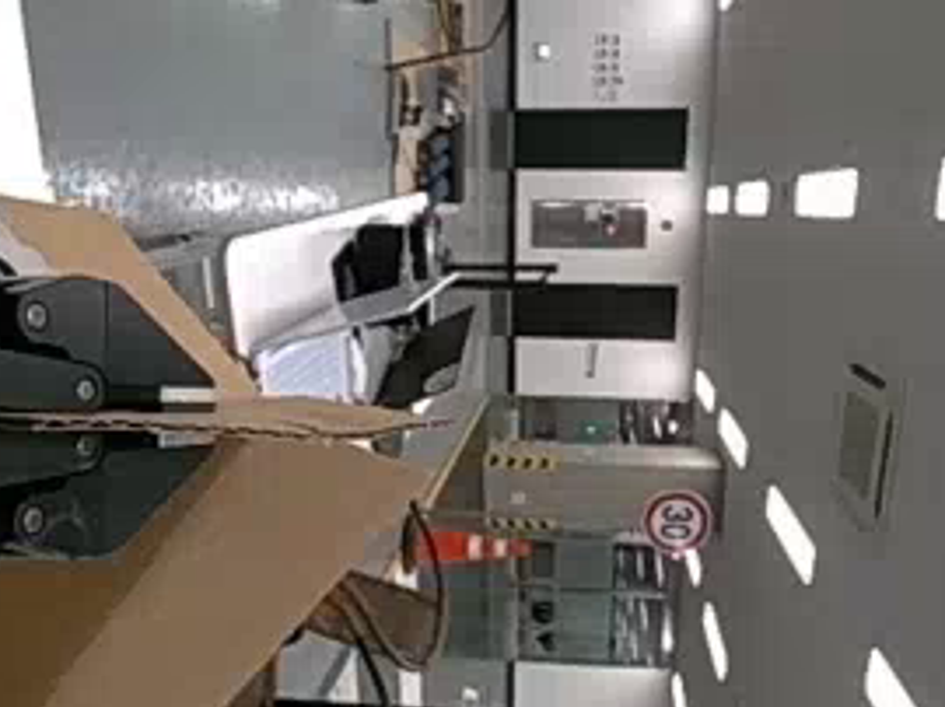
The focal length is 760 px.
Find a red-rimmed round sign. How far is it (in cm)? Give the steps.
Position in the image: (680, 516)
Opposite edges: (645, 521), (712, 521)
Apparent size = 712 - 645 = 67 px
True size ≈ 45.8 cm
Depth = focal length * true size / apparent size = 760 * 45.8 / 67 = 519.5 cm
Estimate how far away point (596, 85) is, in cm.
970.5
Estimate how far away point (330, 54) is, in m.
3.389
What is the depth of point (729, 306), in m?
7.920
